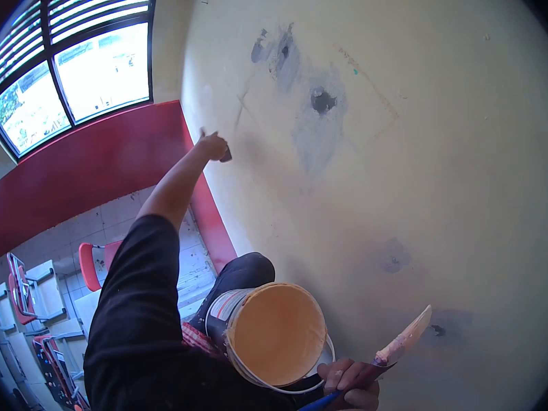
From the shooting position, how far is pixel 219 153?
553mm

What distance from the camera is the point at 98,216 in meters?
1.890

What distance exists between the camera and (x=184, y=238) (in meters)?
2.329

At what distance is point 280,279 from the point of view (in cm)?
72.8

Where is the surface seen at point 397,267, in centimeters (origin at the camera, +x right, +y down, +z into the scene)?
(20.8, 10.3, 30.1)

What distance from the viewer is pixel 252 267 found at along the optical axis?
1.646 ft

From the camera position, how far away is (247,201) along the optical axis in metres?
0.782

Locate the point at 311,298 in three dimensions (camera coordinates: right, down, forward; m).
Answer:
(0.064, 0.159, 0.333)

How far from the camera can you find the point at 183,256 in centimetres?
224.7

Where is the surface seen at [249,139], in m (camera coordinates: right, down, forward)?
(-0.074, -0.205, 0.626)

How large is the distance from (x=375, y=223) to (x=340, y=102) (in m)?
0.212

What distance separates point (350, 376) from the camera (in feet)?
0.546

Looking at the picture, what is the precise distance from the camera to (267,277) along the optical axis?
1.762 feet
